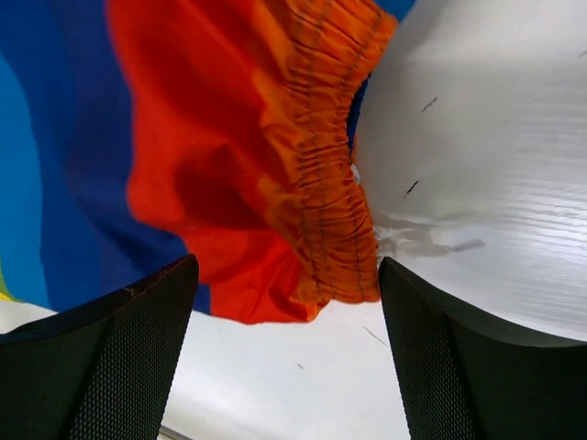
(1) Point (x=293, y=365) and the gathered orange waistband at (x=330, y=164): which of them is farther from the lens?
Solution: That would be point (x=293, y=365).
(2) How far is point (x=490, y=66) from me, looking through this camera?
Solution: Around 12.3 centimetres.
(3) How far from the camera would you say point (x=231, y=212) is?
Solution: 16.9 centimetres or so.
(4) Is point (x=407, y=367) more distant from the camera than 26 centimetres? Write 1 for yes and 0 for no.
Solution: 0
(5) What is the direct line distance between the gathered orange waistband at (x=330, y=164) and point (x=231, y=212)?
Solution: roughly 6.0 centimetres
